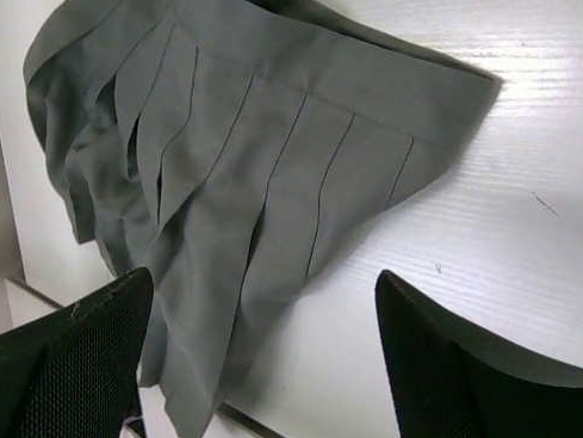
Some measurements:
Prompt: How far does the point at (0, 224) sit from the point at (185, 170)? I need it in inches.
Response: about 23.2 inches

Prompt: How far does the point at (527, 273) sit from the point at (456, 171)? I need it in inches.
Response: about 2.7 inches

Prompt: How far does the point at (308, 347) sit from the point at (268, 131)? I need it in inches.
Response: about 6.9 inches

Prompt: What is the range offset of the point at (0, 224) behind the point at (272, 324)? I need it in inches.
Response: about 15.5 inches

Prompt: please estimate depth for the point at (185, 170)
I need it in inches.
Response: about 13.7 inches

Prompt: depth from camera for the point at (456, 171)
I need it in inches.
Response: about 10.6 inches

Prompt: Let me know whether the point at (268, 131) is farther from the camera than 6.8 inches. Reply YES or NO.
Response: YES

Prompt: How far back from the lens is the point at (527, 273)? I need it in inches.
Response: about 10.1 inches

